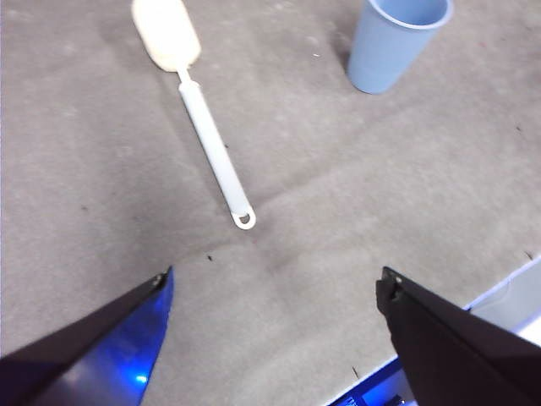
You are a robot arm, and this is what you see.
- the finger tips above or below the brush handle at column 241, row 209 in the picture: below
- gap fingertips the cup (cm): 31.2
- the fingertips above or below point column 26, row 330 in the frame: above
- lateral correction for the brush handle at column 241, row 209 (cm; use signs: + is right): -3.4
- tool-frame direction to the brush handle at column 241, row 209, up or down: down
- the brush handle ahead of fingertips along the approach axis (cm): 22.1
